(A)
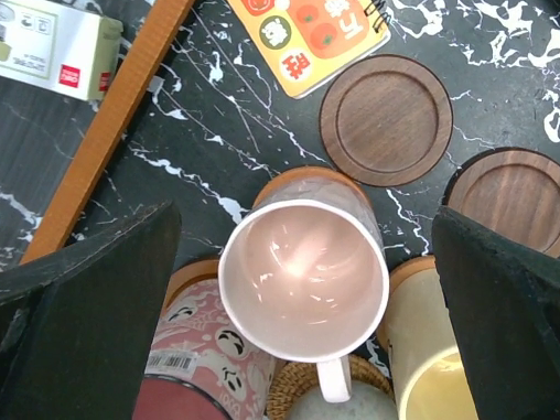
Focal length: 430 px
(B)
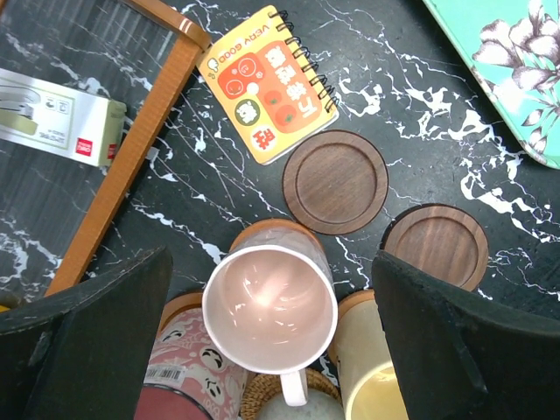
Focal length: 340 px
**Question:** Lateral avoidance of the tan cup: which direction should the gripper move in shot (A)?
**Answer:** left

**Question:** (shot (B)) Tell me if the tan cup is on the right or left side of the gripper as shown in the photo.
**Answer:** right

